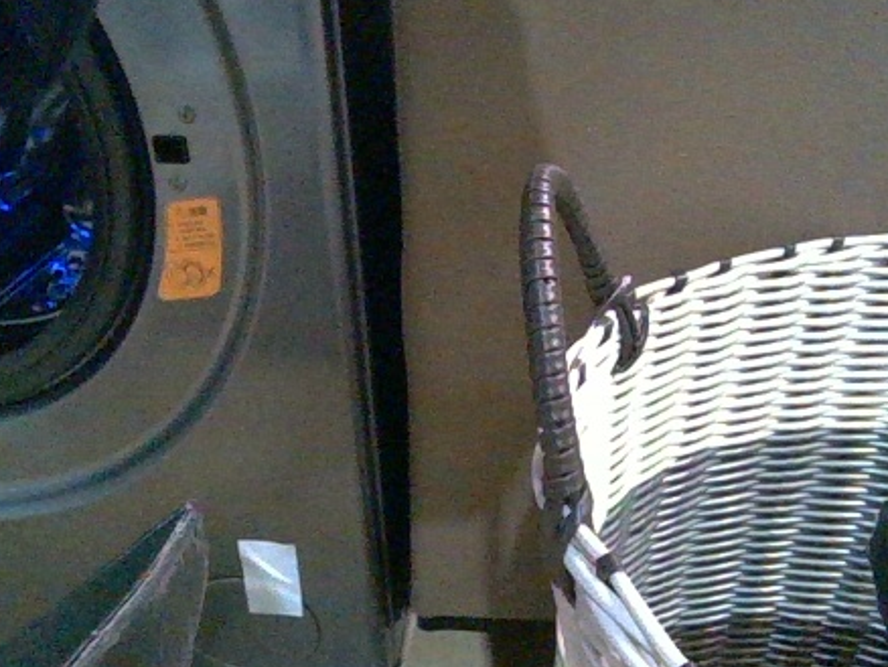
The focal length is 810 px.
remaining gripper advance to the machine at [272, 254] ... 0.34 m.
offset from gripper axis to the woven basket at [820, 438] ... 0.21 m to the right, 0.22 m down.
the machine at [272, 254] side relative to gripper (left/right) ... Left.
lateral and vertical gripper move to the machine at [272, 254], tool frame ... 0.11 m to the left, 0.11 m down.
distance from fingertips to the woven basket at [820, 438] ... 0.43 m.
